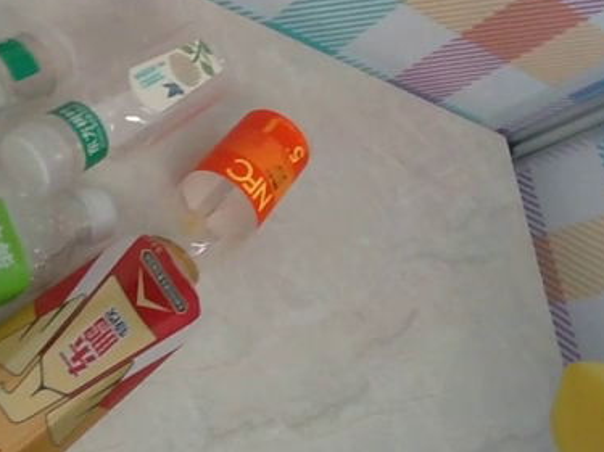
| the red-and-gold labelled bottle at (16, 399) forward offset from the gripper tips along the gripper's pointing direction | 12 cm |
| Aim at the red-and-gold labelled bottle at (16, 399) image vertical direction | down |
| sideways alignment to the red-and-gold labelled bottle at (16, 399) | 9 cm left |
